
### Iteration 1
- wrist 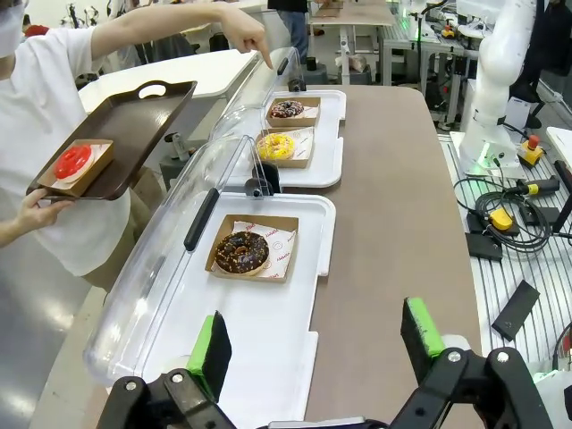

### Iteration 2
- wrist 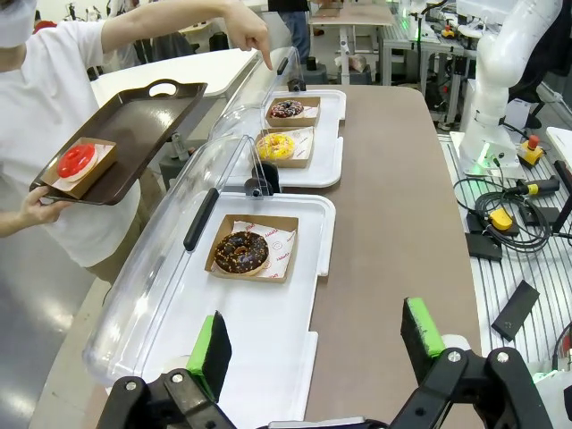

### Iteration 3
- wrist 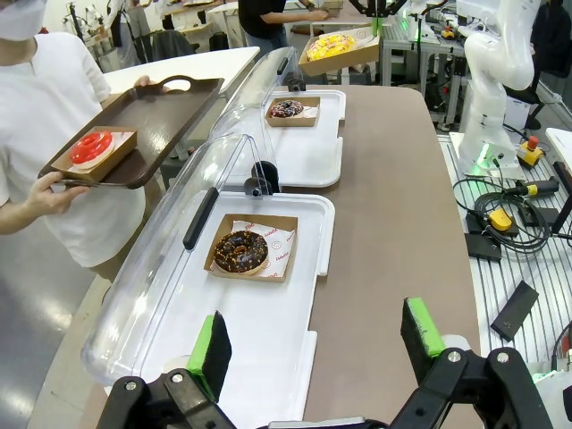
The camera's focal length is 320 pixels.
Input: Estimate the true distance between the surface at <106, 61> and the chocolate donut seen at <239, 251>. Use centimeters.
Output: Straight-line distance, the surface at <106, 61> to the chocolate donut seen at <239, 251>: 305.9 cm.
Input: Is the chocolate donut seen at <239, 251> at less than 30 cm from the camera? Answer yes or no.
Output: No.
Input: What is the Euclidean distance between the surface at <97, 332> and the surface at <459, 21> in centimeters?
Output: The real-world distance between the surface at <97, 332> and the surface at <459, 21> is approximately 285.4 cm.
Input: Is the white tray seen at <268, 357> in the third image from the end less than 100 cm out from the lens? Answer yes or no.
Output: Yes.
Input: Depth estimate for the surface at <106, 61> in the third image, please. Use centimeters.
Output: The estimated depth of the surface at <106, 61> in the third image from the camera is 255.8 cm.
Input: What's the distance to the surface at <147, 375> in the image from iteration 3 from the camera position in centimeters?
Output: The distance between the lens and the surface at <147, 375> in the image from iteration 3 is 42.2 cm.
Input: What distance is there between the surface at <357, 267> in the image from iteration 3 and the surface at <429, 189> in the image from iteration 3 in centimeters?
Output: The straight-line distance between the surface at <357, 267> in the image from iteration 3 and the surface at <429, 189> in the image from iteration 3 is 26.0 cm.
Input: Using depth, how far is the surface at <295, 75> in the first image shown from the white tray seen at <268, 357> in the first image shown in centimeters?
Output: distance from the surface at <295, 75> in the first image shown to the white tray seen at <268, 357> in the first image shown is roughly 80.1 cm
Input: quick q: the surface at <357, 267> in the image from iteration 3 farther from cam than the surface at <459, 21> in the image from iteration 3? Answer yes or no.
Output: No.
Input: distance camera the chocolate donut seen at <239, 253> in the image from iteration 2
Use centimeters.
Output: The distance from the camera to the chocolate donut seen at <239, 253> in the image from iteration 2 is 54.6 cm.
